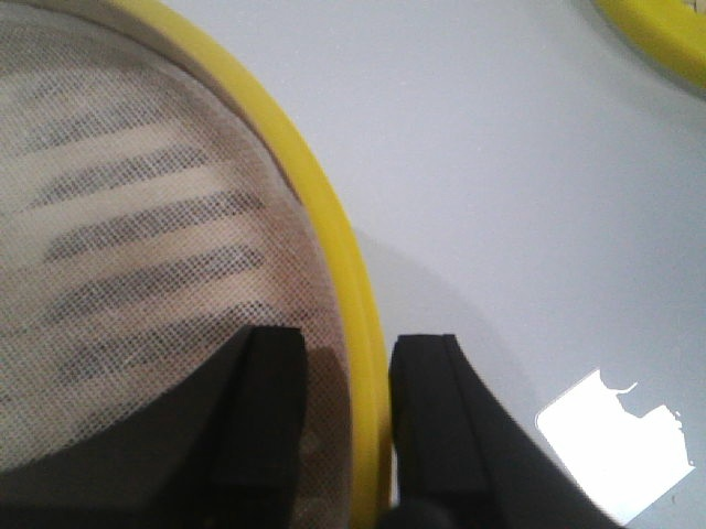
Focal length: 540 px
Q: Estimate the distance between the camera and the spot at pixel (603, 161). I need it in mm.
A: 234 mm
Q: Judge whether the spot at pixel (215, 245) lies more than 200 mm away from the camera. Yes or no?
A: no
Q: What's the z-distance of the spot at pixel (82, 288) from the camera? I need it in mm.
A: 140 mm
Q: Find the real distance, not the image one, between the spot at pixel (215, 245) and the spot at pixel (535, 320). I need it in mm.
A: 139 mm
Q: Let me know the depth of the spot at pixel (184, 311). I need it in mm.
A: 138 mm
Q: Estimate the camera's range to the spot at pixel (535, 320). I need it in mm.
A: 220 mm
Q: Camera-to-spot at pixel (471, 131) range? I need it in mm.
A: 239 mm
